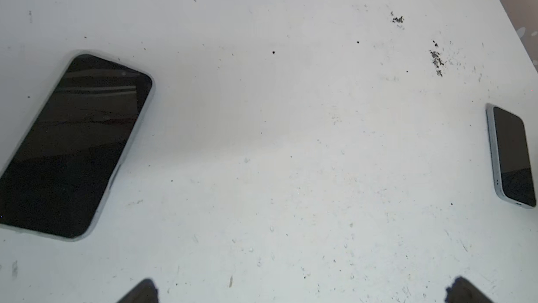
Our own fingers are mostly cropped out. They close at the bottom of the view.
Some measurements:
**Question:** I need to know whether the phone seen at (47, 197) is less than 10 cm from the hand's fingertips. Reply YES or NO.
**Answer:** NO.

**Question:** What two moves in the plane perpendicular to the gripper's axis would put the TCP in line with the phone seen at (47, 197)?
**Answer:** Left 19.5 cm and down 6.1 cm.

